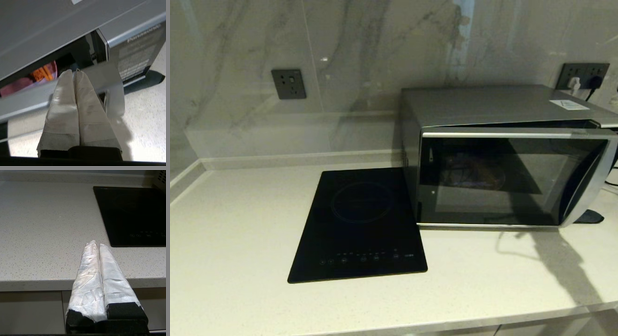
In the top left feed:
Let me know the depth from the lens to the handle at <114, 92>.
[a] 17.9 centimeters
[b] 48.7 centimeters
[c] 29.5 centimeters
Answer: a
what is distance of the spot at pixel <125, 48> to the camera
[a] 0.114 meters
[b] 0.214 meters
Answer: b
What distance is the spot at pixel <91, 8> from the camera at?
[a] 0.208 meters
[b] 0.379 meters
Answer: a
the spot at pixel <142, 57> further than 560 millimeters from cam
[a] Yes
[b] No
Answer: b
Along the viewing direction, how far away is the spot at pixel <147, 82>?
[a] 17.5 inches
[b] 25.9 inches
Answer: a
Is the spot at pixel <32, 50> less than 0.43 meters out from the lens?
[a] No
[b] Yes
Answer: b
